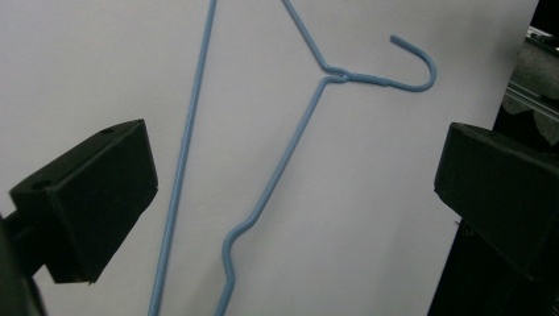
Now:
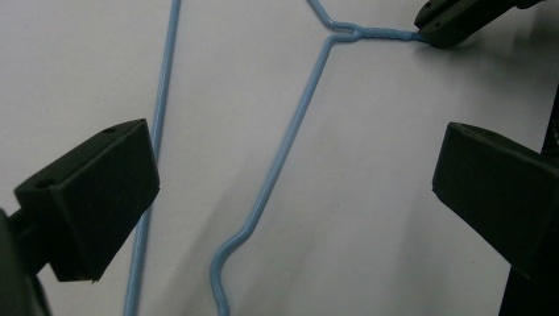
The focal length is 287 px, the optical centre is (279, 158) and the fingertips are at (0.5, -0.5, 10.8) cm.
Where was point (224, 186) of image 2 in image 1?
[238, 185]
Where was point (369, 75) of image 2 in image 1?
[354, 110]
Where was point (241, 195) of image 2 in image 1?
[251, 192]
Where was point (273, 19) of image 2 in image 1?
[281, 59]
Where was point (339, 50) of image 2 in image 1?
[331, 89]
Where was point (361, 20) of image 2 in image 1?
[350, 66]
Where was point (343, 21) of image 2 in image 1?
[335, 66]
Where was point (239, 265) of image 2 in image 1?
[245, 246]
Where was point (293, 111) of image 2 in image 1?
[293, 132]
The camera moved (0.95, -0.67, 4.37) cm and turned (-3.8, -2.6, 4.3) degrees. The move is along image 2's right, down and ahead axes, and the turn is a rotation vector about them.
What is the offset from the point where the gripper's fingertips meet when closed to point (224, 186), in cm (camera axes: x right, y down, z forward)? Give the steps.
In image 1: (238, 185)
Lens distortion: small
Corrected for the turn = (238, 185) rotated by (3.8, 2.6, -4.3) degrees = (253, 168)
Disparity in x = 253 - 224 = 29 px
Pixels from centre = 253 - 279 = -26 px
Depth = (focal length * move right - pixels from centre * move ahead) / disparity = (287 * 0.95 - (-26) * 4.37) / 29 = (272.65 - (-113.62)) / 29 = 386.27 / 29 = 13.3 cm
Right of the camera = (x - centre x) * depth / focal length = (224 - 279) * 13.3 / 287 = -2.5 cm
Down from the camera = (y - centre y) * depth / focal length = (186 - 158) * 13.3 / 287 = 1.3 cm
From the fingertips = (right, down, depth) - fingertips = (-2.5, 1.3, 13.3) - (0.5, -0.5, 10.8) = (-3.0, 1.8, 2.5) cm
Is that point where the fingertips would close? no
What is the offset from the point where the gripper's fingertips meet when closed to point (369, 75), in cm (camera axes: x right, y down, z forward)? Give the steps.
In image 1: (354, 110)
Lens distortion: small
Corrected for the turn = (354, 110) rotated by (3.8, 2.6, -4.3) degrees = (365, 83)
Disparity in y = 83 - 75 = 8 px, too small to triangulate
Estimated depth ≈ 17.2 cm
Right of the camera = (x - centre x) * depth / focal length = (369 - 279) * 17.2 / 287 = 5.4 cm
Down from the camera = (y - centre y) * depth / focal length = (75 - 158) * 17.2 / 287 = -5.0 cm
From the fingertips = (right, down, depth) - fingertips = (5.4, -5.0, 17.2) - (0.5, -0.5, 10.8) = (4.9, -4.5, 6.4) cm
Is that point where the fingertips would close? no
